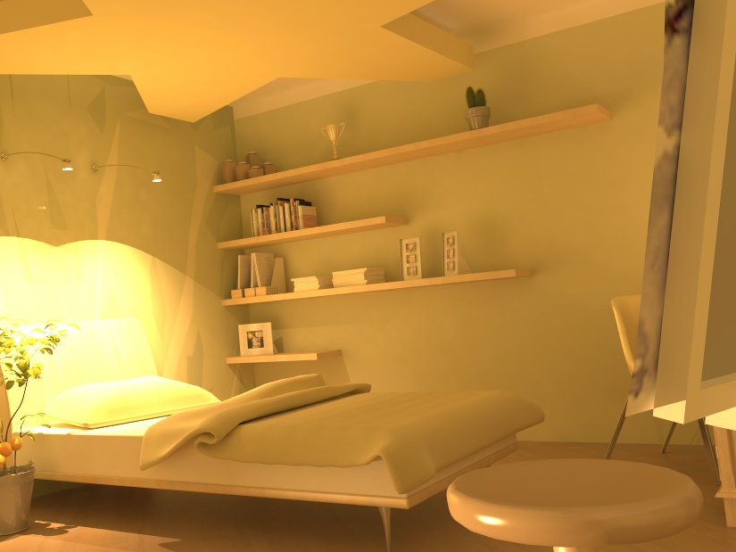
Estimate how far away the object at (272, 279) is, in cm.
543.9
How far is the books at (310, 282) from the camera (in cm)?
521.6
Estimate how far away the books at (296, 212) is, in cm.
532.3
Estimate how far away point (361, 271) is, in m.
5.027
